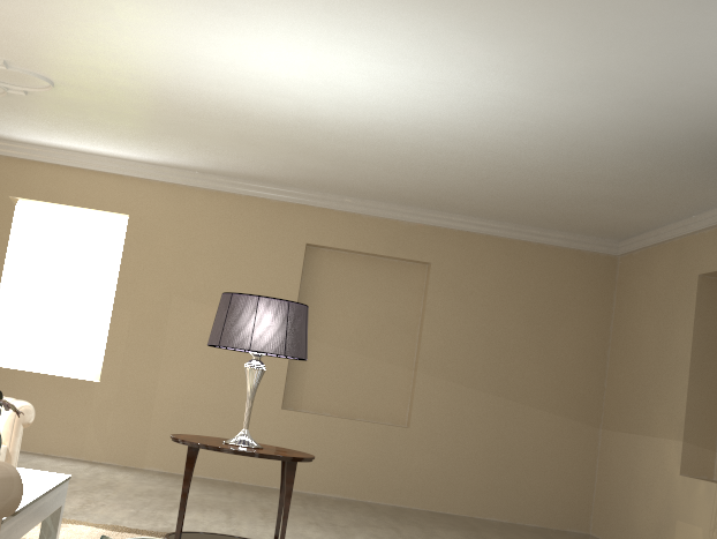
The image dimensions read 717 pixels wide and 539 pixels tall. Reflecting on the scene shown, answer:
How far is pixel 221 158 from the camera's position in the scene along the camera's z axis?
7.50 m

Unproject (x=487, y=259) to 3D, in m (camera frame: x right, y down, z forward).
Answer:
(1.04, -0.09, 8.40)

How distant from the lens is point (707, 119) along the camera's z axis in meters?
5.01

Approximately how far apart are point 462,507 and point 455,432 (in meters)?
0.58

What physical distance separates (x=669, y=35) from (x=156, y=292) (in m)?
5.03

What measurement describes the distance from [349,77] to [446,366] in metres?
3.68

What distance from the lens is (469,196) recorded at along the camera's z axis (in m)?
7.60

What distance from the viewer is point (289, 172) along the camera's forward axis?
7651 mm

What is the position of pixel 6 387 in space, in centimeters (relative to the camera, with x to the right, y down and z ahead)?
(-273, 91, 782)

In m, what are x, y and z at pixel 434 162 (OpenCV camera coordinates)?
(0.49, -0.70, 6.67)

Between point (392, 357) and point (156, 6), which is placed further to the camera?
point (392, 357)

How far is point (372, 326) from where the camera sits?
27.5 ft

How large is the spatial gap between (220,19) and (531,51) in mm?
1375

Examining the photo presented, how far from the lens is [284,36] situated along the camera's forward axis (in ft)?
15.2

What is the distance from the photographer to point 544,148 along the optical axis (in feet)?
19.5

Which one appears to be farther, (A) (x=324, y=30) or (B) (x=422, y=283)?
(B) (x=422, y=283)

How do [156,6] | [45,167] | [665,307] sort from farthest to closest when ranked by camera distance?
[45,167] → [665,307] → [156,6]

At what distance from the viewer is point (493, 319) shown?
836cm

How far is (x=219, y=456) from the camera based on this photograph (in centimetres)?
798

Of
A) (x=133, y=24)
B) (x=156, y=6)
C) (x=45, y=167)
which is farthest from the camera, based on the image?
(x=45, y=167)

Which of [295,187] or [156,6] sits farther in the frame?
[295,187]

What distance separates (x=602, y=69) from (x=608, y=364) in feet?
14.3

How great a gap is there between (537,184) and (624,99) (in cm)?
202
